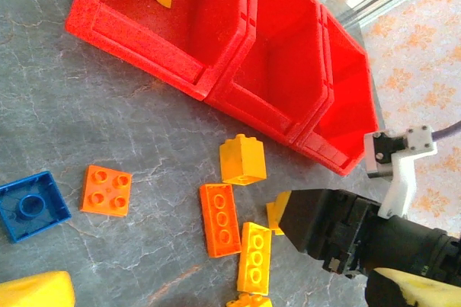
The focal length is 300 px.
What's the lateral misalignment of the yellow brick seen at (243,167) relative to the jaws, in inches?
Right: 0.9 in

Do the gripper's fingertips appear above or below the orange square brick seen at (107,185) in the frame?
Below

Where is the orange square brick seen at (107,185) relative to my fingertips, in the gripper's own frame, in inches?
Left: 3.1 in / down: 1.1 in / forward: 4.6 in

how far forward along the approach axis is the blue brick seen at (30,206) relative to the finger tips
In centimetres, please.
7.8 cm

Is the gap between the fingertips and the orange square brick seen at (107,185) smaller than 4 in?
No

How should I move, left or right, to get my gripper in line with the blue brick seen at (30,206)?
Left

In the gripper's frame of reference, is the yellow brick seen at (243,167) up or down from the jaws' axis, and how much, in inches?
Down: 1.7 in

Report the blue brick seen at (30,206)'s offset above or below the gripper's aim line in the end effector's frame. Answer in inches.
Down: 0.8 in

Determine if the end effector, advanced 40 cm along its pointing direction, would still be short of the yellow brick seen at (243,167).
No

